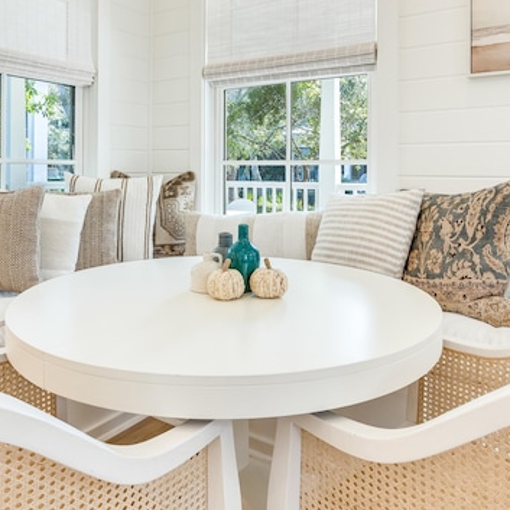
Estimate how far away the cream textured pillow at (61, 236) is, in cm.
234.4
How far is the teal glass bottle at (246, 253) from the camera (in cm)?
144.5
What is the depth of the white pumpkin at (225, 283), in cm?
133.9
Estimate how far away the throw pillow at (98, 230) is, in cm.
252.5
